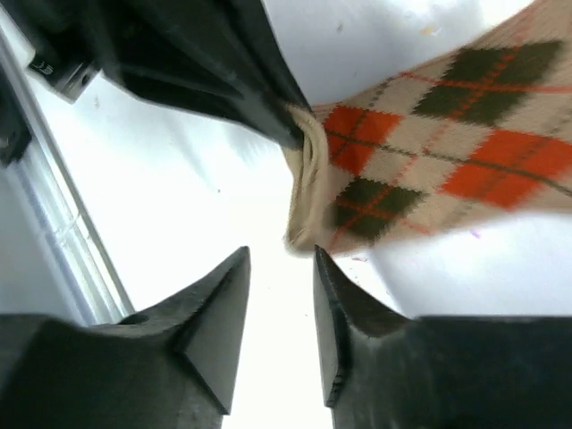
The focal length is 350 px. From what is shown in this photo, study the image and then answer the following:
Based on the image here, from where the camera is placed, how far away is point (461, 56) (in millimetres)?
153

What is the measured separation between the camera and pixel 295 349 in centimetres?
23.5

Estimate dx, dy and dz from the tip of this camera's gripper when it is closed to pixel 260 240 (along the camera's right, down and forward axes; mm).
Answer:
(-16, 0, 84)

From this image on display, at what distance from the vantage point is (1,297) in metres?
0.46

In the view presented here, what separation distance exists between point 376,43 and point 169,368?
6.65 inches

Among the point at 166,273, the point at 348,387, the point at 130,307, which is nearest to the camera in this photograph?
the point at 348,387

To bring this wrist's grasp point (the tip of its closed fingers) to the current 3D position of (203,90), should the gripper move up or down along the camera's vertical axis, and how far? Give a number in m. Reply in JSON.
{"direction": "up", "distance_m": 0.068}

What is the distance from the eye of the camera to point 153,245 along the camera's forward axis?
292 mm

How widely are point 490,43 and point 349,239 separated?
109mm

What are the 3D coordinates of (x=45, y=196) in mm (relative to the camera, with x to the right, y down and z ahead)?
(-261, -17, 366)

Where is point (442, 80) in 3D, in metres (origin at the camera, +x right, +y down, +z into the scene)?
(0.068, -0.060, 0.158)

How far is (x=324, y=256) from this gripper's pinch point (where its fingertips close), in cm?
2.3

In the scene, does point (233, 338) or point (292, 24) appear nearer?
point (233, 338)

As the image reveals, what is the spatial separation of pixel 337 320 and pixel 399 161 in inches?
4.33

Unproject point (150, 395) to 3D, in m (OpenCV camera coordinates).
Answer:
(-0.025, 0.032, 0.060)

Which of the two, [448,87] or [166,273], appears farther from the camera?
[166,273]

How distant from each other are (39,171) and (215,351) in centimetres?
36.9

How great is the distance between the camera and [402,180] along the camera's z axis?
0.571ft

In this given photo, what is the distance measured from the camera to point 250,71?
0.13 metres

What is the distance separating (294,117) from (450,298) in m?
0.12

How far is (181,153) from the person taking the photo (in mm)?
257

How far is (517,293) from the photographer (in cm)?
16.1

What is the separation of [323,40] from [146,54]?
96 mm

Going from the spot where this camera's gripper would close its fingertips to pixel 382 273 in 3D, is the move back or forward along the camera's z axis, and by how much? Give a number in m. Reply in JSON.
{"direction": "forward", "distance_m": 0.044}

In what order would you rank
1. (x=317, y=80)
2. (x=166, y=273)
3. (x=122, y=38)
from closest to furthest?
(x=122, y=38)
(x=317, y=80)
(x=166, y=273)

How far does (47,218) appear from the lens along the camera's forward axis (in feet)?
1.21

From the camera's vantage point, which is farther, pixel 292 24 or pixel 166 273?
pixel 166 273
